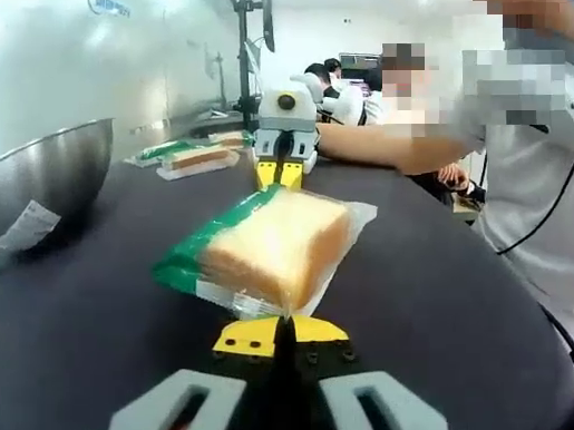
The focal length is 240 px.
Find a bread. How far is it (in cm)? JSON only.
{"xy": [274, 256], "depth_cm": 13.2}
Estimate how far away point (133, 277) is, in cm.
16.4
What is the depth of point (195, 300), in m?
0.147
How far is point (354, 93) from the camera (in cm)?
126.0
